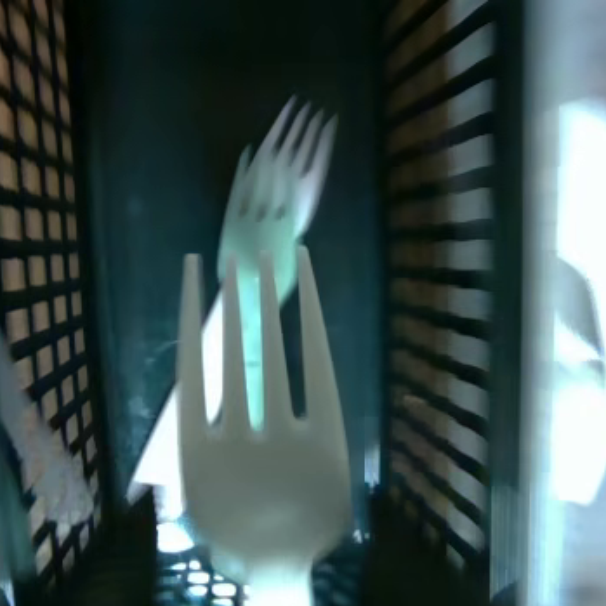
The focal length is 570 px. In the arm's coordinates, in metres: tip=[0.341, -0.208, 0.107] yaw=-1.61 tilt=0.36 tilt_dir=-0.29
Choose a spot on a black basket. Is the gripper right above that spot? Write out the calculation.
Black basket: pixel (105, 96)
Going straight down, the gripper lands at: (227, 372)
Offset right in the image ≈ -0.042 m
Offset up in the image ≈ 0.096 m
Image right, in the arm's axes = (cos(yaw), sin(yaw)) = (cos(-1.61), sin(-1.61)) = (-0.039, -0.999)
Image up, in the arm's axes = (-sin(yaw), cos(yaw)) = (0.999, -0.039)
Move = offset right × image right + offset up × image up = -0.042 × (-0.039, -0.999) + 0.096 × (0.999, -0.039) = (0.098, 0.038) m
Goal = tip + move = (0.341, -0.208) + (0.098, 0.038) = (0.439, -0.170) m
Distance to move = √(0.098² + 0.038²) = 0.105 m
Lined up (within 0.02 m)? 0.105 ≥ 0.02, so no
